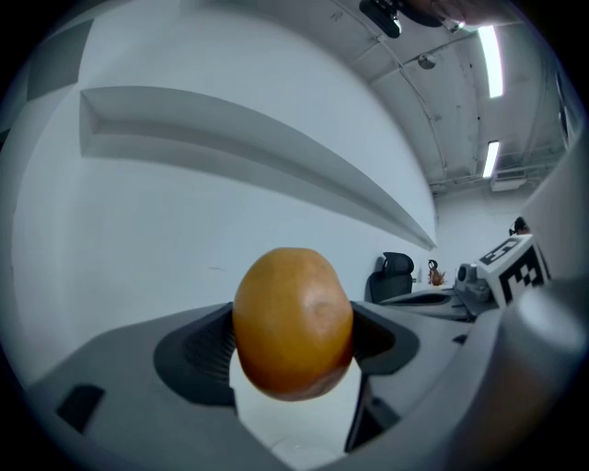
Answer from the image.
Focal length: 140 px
Prompt: What distance is the point at (x=303, y=315) from the camera at? Answer in cm.
Response: ~5.0cm.

Prompt: Let me know the depth of the point at (x=181, y=166). Answer in cm.
Response: ~32.7cm.

Prompt: Depth of the food at (x=293, y=322) from the viewer? Answer in cm.
Response: ~4.8cm.

